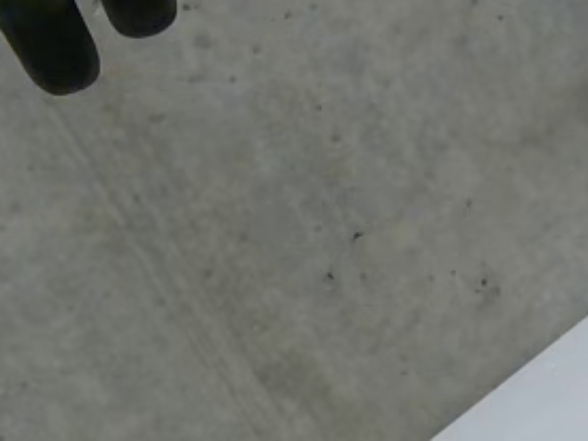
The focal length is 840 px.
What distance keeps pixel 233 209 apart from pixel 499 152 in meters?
0.239

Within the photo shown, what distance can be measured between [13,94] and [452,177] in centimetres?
33.8

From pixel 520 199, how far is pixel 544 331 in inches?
4.56

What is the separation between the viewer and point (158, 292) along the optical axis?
0.610m

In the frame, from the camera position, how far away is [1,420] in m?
0.568

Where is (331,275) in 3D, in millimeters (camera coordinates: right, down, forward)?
(30, 43, 649)

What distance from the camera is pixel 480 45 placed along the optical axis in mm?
721

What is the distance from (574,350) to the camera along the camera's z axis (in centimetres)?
64.3

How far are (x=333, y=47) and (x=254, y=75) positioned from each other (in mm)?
71

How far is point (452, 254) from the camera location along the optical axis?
682mm

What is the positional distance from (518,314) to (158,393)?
0.303 metres

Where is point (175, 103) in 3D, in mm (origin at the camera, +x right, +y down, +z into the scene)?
(-85, -85, 637)

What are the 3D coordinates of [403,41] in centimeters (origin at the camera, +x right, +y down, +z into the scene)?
(9.2, -14.8, 69.9)

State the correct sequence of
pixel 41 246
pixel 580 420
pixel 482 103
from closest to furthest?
1. pixel 580 420
2. pixel 41 246
3. pixel 482 103

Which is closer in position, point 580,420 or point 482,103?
point 580,420

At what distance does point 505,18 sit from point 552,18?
5.0 cm

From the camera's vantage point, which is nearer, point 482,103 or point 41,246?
point 41,246

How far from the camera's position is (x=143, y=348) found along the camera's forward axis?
60.1cm

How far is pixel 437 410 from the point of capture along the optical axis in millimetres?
657

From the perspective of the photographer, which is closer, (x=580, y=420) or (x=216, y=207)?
(x=580, y=420)

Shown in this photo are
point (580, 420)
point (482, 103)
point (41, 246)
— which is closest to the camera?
point (580, 420)

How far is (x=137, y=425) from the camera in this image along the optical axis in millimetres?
591

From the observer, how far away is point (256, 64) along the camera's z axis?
25.98 inches
